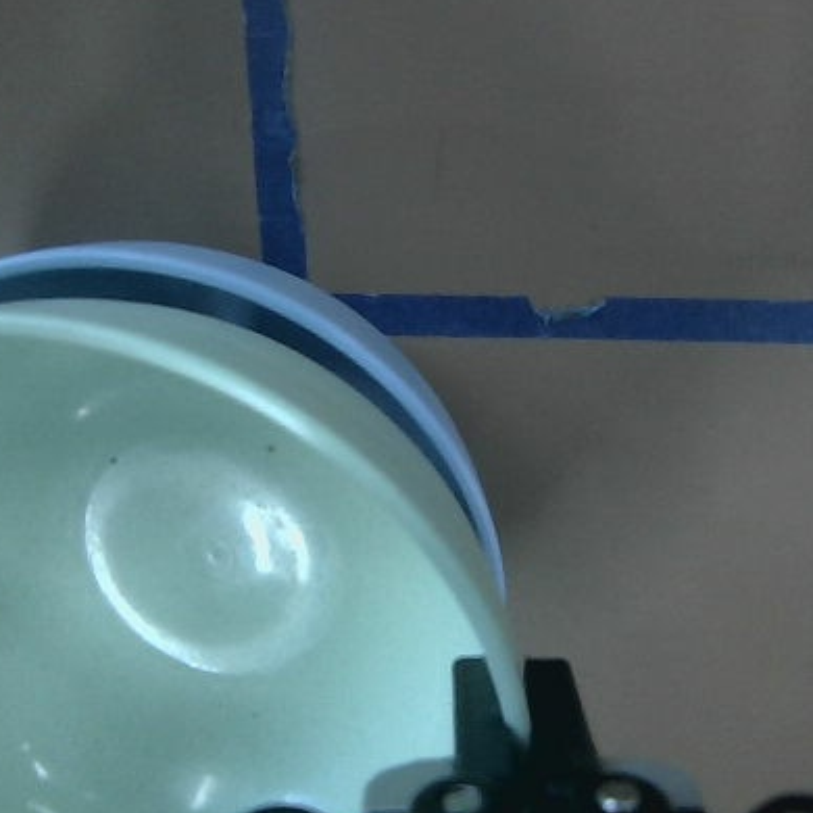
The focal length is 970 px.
How much should the end effector move right or left, up or down, and forward or back to get to the bowl located at (124, 588)? No need to be exact. Reply in plain English.
Answer:
To get to the bowl located at (124, 588): 8 cm to the left, 1 cm up and 5 cm forward.
